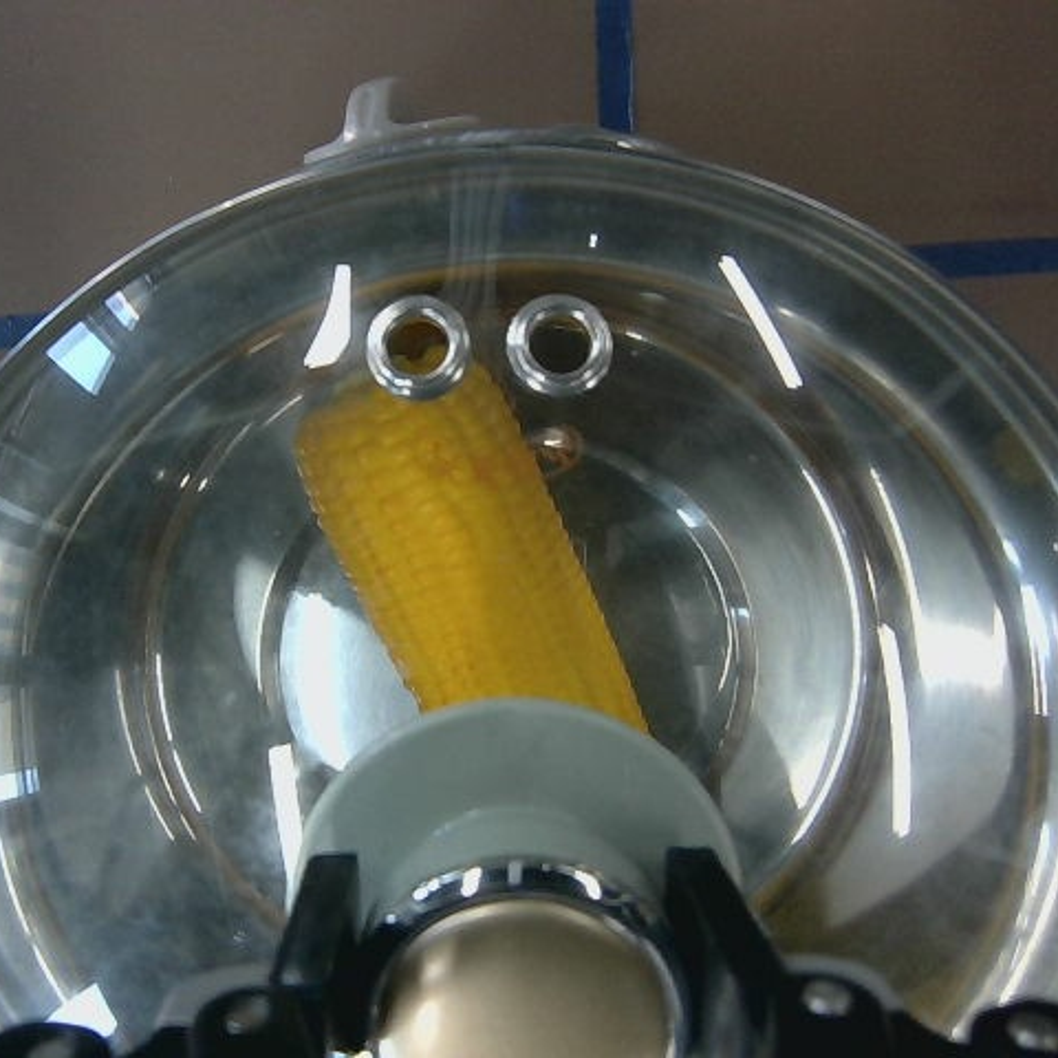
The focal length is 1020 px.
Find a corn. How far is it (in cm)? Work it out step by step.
Pixel: (439, 519)
Edges: (368, 615), (564, 529)
Apparent span = √((564 − 368)² + (615 − 529)²) = 214 px
Actual span ≈ 4.9 cm
Distance = focal length × actual span ÷ apparent span = 1020 × 4.9 ÷ 214 = 23.4 cm
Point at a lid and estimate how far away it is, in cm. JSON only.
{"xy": [847, 534], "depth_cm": 24.4}
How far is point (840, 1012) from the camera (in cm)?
10.6
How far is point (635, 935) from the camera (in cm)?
12.8
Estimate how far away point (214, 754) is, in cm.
26.8
